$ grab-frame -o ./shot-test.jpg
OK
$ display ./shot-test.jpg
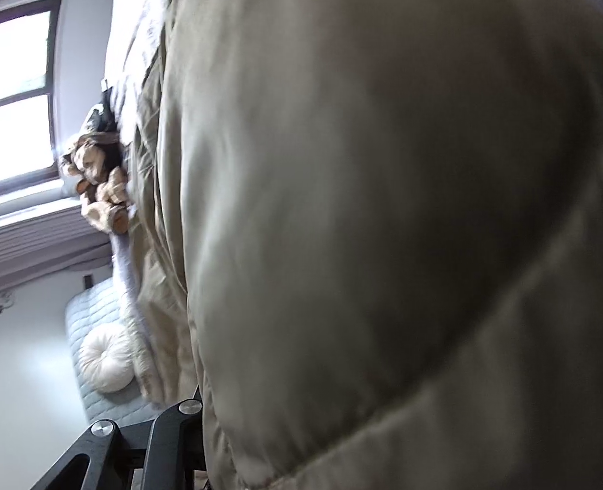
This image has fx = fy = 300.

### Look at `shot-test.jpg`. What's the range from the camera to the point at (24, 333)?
1.26 metres.

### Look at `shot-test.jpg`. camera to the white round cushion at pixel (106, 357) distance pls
1.14 metres.

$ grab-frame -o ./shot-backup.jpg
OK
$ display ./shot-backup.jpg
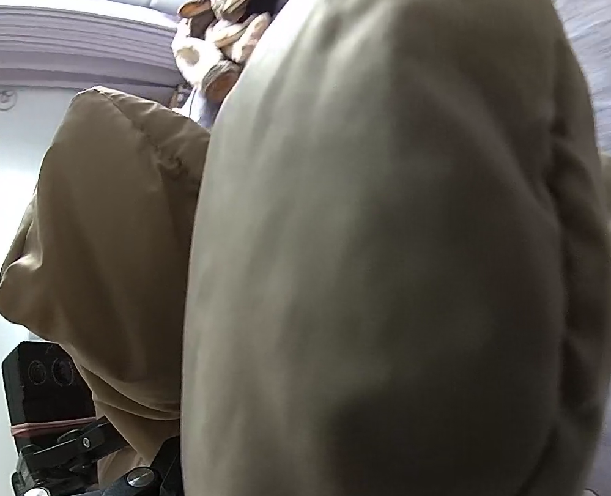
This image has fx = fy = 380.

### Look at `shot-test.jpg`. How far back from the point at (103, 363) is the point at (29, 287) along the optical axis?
0.39 metres.

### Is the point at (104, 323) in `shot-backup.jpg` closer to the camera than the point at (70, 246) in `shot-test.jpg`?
Yes.

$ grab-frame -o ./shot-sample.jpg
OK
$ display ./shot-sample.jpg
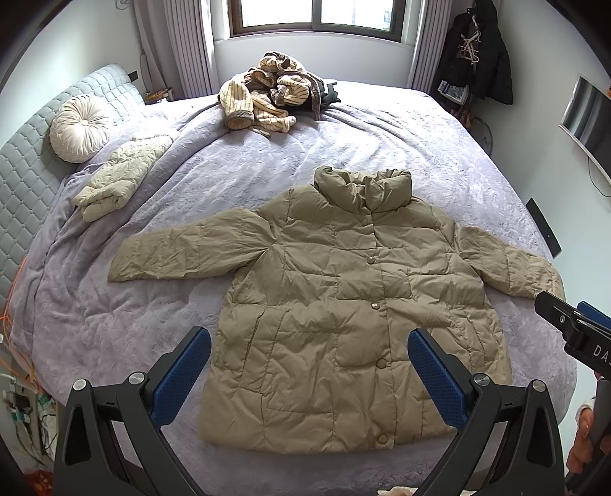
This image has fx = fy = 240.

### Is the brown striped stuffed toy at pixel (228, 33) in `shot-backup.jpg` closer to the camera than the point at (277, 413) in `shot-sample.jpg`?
No.

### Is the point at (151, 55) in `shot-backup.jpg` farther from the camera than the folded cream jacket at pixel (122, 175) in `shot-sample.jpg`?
Yes.

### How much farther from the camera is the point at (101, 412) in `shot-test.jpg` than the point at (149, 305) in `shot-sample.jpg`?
0.56 metres.

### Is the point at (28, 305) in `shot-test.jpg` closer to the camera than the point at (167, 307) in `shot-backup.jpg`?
No.

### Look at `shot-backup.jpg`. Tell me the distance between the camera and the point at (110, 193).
0.11 metres.

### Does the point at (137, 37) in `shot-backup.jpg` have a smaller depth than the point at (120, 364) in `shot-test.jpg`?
No.

